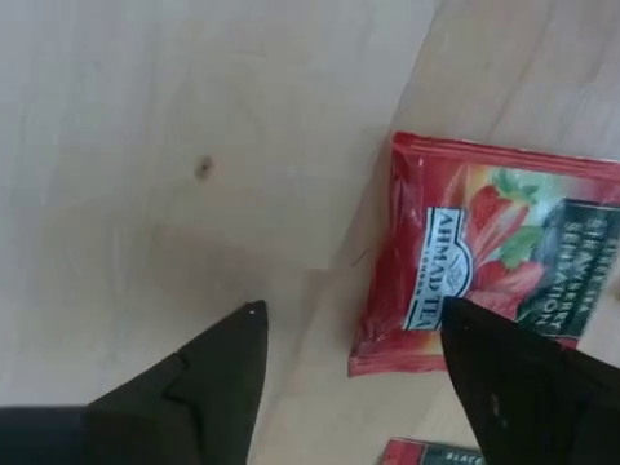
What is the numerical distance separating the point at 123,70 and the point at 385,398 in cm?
8.9

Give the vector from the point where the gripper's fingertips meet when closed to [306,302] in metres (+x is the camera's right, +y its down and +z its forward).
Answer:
(-0.011, -0.005, -0.022)

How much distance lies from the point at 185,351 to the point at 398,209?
0.049 metres

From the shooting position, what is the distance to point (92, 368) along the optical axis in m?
0.082

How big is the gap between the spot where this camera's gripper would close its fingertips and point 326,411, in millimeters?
26

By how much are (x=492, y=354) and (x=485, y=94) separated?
0.050m

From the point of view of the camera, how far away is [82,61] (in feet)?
0.211

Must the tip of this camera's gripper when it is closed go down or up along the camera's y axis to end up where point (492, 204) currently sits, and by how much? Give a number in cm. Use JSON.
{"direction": "up", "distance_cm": 2.6}

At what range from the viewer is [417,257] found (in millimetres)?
90

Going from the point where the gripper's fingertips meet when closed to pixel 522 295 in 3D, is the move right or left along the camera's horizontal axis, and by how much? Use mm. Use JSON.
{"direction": "right", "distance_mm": 41}

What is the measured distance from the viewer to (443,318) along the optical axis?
99 mm

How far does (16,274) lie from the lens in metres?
0.072

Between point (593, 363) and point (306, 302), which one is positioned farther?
point (306, 302)

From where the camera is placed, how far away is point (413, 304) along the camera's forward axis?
93 millimetres

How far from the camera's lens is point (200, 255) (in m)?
0.079

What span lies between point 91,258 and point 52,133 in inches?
0.87

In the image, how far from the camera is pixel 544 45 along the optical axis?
8.0cm

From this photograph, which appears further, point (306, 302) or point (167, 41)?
point (306, 302)

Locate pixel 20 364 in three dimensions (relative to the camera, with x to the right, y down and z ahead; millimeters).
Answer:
(-55, 25, 78)

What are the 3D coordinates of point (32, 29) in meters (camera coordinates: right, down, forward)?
(-0.041, -0.030, 0.061)

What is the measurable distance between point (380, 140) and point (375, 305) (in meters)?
0.036

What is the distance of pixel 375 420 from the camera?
0.103 m

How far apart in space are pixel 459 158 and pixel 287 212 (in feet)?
0.119

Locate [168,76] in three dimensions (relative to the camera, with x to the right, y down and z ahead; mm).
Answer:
(-23, -25, 68)
